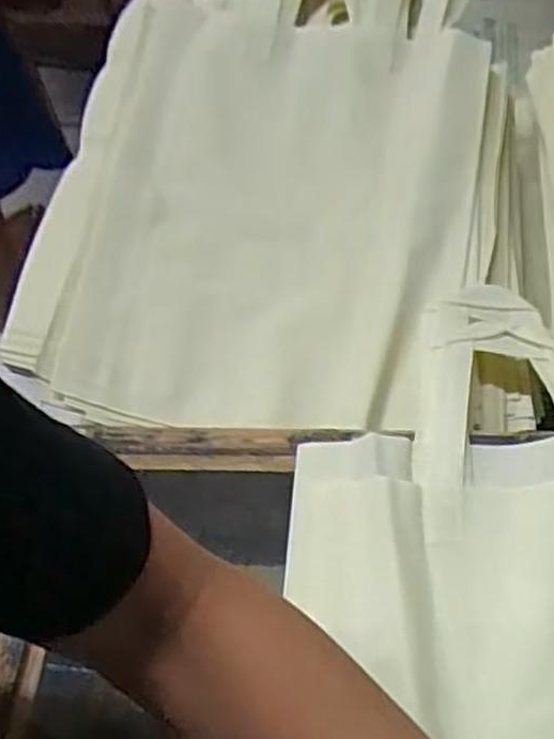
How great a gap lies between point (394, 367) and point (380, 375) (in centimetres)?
1.3

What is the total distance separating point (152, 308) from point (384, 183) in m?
0.22

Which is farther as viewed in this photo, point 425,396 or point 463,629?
point 425,396

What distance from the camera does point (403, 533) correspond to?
49.3 cm

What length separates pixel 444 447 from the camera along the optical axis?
548 mm

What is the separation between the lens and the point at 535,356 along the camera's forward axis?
60.3 centimetres

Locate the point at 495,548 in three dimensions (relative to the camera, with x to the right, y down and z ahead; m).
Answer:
(0.136, 0.110, 0.485)

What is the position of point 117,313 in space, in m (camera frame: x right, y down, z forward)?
(-0.121, -0.037, 0.679)

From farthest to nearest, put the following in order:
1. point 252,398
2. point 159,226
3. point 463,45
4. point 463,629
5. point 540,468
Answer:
point 463,45
point 159,226
point 252,398
point 540,468
point 463,629

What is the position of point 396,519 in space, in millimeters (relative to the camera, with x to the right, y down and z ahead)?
(74, 93, 496)

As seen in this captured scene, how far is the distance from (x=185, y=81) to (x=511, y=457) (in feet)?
1.57

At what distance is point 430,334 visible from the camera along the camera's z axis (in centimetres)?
61.7

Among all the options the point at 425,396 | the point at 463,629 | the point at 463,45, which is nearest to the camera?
the point at 463,629

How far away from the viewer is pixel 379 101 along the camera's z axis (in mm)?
785

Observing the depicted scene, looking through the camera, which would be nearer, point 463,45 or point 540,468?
point 540,468

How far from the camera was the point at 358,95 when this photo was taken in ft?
2.59

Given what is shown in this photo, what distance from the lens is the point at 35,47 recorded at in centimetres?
254.4

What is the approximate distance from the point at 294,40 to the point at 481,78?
0.18m

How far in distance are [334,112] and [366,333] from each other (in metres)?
0.25

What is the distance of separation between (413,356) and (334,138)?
0.856ft

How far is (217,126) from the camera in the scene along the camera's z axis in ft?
2.62

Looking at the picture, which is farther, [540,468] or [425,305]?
[425,305]

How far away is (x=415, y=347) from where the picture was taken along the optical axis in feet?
2.00
